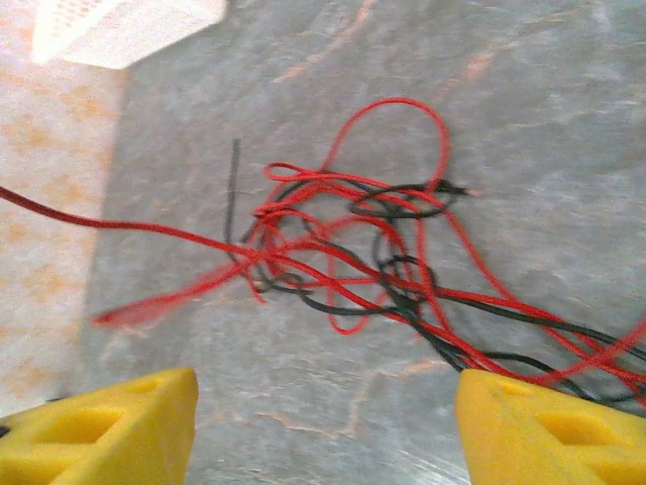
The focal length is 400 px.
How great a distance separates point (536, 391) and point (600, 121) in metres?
0.165

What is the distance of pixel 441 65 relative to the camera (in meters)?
0.247

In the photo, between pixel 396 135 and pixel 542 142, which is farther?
pixel 396 135

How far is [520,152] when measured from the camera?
208 mm

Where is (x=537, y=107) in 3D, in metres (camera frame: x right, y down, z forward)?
(0.111, -0.069, 0.206)

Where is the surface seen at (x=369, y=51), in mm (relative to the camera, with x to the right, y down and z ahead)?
(31, -137, 287)

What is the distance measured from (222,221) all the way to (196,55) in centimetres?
22.2

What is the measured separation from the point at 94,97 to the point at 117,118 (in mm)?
85

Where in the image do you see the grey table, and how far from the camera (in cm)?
[565, 91], 19.8 cm

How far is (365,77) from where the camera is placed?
285mm

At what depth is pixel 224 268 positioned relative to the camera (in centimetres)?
36.0

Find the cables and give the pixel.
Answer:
(353, 253)

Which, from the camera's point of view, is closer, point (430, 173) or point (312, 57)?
point (430, 173)

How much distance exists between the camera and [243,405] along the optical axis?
0.317 m

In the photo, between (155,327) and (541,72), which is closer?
(541,72)

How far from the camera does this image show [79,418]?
2.82 inches

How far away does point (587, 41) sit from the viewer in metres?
0.195

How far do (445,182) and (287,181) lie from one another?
0.133m

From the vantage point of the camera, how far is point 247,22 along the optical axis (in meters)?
0.397
